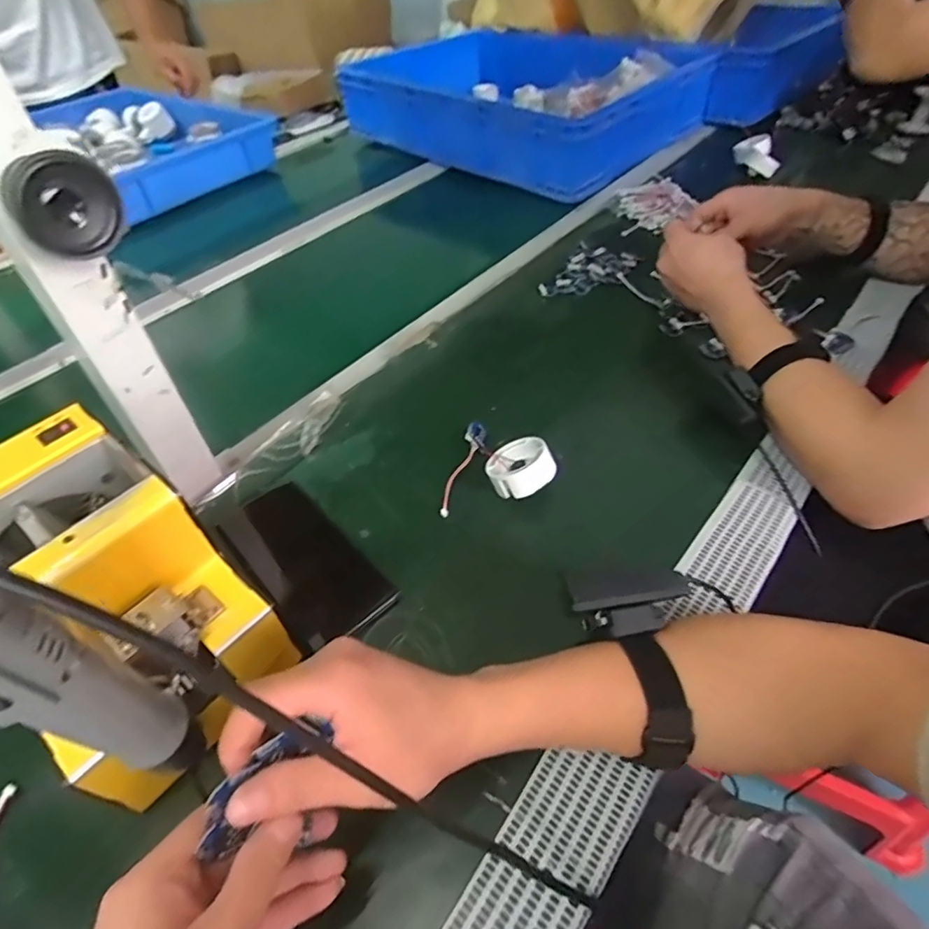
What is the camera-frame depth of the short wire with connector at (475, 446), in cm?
49.4
